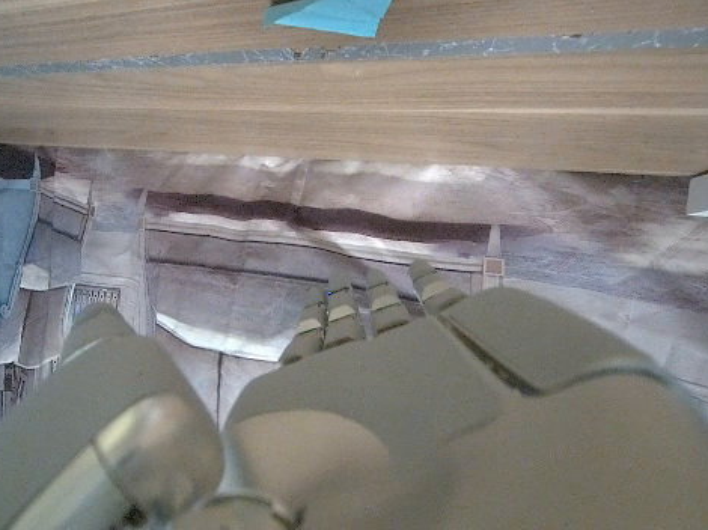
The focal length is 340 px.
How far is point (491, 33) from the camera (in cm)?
23.1
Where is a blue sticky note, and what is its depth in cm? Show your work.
Location: (348, 11)
Edges: (265, 12), (384, 12)
Span in pixels = 384 - 265 = 119 px
Actual span ~ 8.2 cm
Depth = focal length * actual span / span in pixels = 340 * 8.2 / 119 = 23.4 cm
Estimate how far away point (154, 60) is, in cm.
32.7
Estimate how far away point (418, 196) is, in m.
0.521
